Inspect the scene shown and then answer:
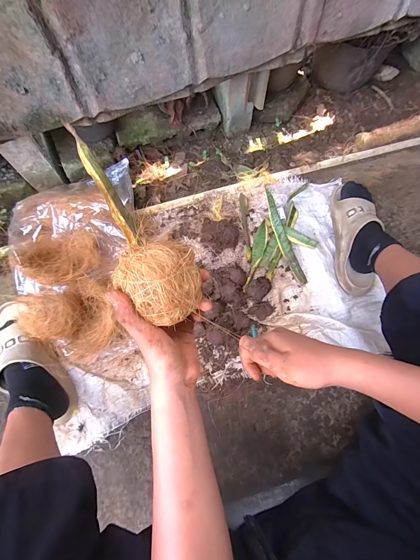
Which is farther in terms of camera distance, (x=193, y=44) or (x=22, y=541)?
(x=193, y=44)

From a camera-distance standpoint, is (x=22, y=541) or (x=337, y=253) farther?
(x=337, y=253)

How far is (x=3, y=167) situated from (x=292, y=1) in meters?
0.737

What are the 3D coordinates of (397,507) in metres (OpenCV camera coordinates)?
(0.232, 0.281, 0.353)

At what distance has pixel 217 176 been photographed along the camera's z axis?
0.802m

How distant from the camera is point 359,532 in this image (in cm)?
33.9

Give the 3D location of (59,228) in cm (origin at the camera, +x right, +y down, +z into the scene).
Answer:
(-35.1, -11.9, 66.2)

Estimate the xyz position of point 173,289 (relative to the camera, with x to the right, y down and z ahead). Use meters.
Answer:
(-0.035, 0.009, 0.268)

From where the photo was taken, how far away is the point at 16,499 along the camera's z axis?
0.349 meters

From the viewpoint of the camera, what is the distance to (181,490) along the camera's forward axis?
0.283m

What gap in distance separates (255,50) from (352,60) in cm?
39.8

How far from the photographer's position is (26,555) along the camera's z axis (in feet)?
0.967

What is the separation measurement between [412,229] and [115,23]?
802mm

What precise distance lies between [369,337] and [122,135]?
31.48 inches

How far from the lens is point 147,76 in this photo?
48.9cm

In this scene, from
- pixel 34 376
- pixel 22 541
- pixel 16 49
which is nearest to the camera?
pixel 22 541

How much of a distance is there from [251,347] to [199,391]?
1.223 ft

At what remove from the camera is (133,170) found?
786 mm

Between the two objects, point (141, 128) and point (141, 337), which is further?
point (141, 128)

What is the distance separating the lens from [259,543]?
368mm

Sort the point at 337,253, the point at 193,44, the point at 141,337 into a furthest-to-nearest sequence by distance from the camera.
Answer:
the point at 337,253 > the point at 193,44 > the point at 141,337

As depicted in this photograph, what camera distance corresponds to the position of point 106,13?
1.334 ft

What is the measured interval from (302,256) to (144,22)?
56.0 centimetres
